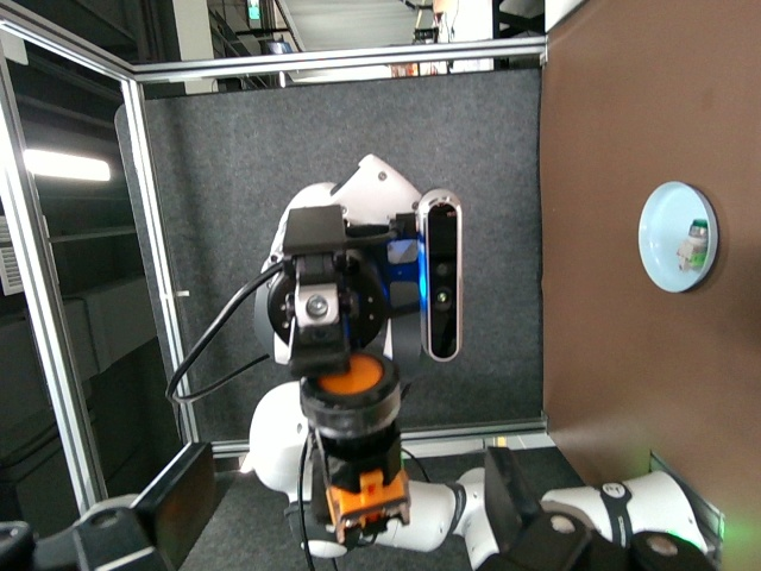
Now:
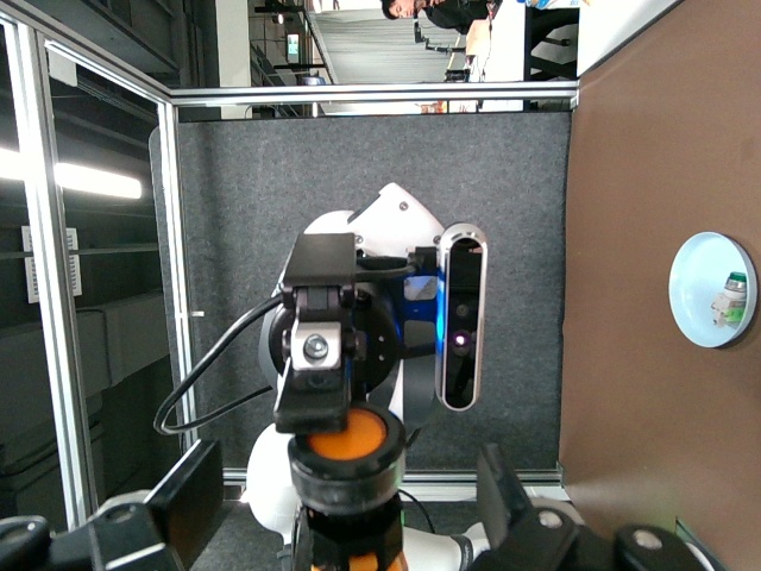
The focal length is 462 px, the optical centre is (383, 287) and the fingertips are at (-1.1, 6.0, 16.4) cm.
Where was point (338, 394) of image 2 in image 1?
[339, 344]
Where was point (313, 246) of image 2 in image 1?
[305, 219]
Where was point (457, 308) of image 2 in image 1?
[437, 267]
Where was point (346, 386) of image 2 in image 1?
[345, 337]
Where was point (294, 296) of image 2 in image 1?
[293, 264]
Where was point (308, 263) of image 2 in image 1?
[303, 233]
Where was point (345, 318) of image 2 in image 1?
[339, 280]
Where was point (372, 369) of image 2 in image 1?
[364, 327]
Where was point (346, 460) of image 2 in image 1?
[351, 394]
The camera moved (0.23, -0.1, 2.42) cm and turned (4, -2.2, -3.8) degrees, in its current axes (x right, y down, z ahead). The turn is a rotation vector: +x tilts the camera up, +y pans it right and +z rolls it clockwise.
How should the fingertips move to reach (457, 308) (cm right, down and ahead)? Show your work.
Match in image 1: (437, 267)
Lens distortion: small
Without the rotation = (437, 267) rotated by (-4, 2.2, 3.8) degrees = (455, 303)
Disparity in y = 303 - 308 = -5 px, too small to triangulate
Depth by eye ≈ 25.5 cm
Right of the camera = (x - centre x) · depth / focal length = (457 - 383) · 25.5 / 462 = 4.1 cm
Down from the camera = (y - centre y) · depth / focal length = (308 - 287) · 25.5 / 462 = 1.2 cm
Offset = (right, down, depth) - fingertips = (4.1, 1.2, 25.5) - (-1.1, 6.0, 16.4) = (5.2, -4.8, 9.1) cm
Between the fingers? no
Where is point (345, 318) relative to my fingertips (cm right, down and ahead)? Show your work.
Match in image 1: (339, 280)
Lens distortion: small
Without the rotation = (339, 280) rotated by (-4, 2.2, 3.8) degrees = (356, 310)
Disparity in x = 356 - 345 = 11 px
Pixels from centre = 356 - 383 = -27 px
Depth = (focal length · move right - pixels from centre · move ahead) / disparity = (462 · 0.23 - (-27) · 2.42) / 11 = (106.26 - (-65.34)) / 11 = 171.6 / 11 = 15.6 cm
Right of the camera = (x - centre x) · depth / focal length = (345 - 383) · 15.6 / 462 = -1.3 cm
Down from the camera = (y - centre y) · depth / focal length = (318 - 287) · 15.6 / 462 = 1.0 cm
Offset = (right, down, depth) - fingertips = (-1.3, 1.0, 15.6) - (-1.1, 6.0, 16.4) = (-0.2, -5.0, -0.8) cm
Between the fingers? no
